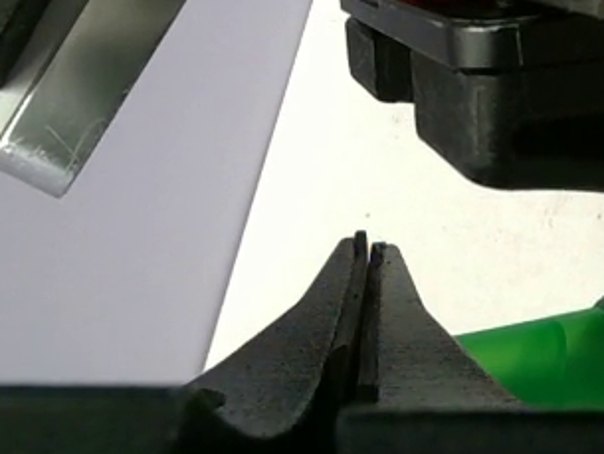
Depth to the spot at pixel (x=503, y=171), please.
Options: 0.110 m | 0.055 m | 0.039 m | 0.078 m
0.078 m
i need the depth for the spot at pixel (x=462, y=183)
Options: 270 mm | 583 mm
583 mm
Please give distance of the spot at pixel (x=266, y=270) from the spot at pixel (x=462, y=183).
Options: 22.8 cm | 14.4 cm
22.8 cm
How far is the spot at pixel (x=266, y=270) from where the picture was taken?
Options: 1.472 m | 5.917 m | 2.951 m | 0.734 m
0.734 m
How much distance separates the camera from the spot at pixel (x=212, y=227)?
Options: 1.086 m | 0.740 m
0.740 m
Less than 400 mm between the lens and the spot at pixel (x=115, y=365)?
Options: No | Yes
No
